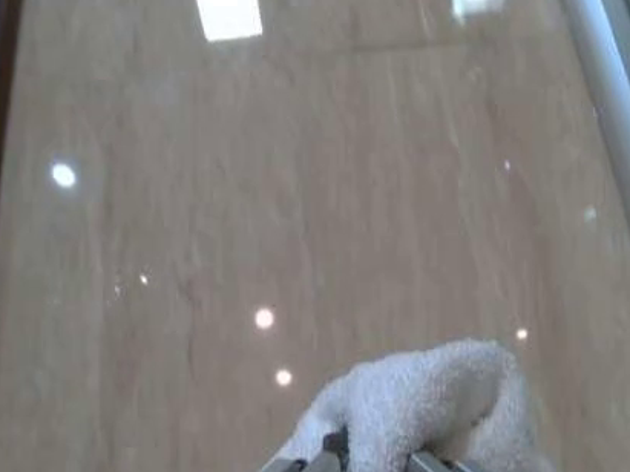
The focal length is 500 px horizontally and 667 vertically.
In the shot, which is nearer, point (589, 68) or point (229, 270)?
point (229, 270)

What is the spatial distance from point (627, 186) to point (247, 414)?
335mm

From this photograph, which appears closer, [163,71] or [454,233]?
[454,233]

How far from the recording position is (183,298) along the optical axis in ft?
1.28

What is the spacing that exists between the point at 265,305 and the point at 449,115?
0.683 ft

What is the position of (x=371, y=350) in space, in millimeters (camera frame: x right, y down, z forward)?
(43, 64, 370)

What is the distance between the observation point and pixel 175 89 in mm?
465

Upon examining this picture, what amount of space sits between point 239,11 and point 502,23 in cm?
25.4

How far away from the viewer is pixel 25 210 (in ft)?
1.39

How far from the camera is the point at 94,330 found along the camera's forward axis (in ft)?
1.26

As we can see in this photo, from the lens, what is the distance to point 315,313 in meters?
0.38

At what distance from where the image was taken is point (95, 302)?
1.285 feet

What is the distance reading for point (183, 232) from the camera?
411 mm

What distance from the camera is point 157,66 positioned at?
0.48 m

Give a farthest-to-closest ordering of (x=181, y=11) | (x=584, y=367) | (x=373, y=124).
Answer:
(x=181, y=11) → (x=373, y=124) → (x=584, y=367)

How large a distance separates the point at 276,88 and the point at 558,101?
0.26m

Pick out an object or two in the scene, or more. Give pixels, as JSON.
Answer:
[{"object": "towel", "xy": [436, 399]}]

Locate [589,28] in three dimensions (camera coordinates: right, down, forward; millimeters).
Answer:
(253, -143, 454)
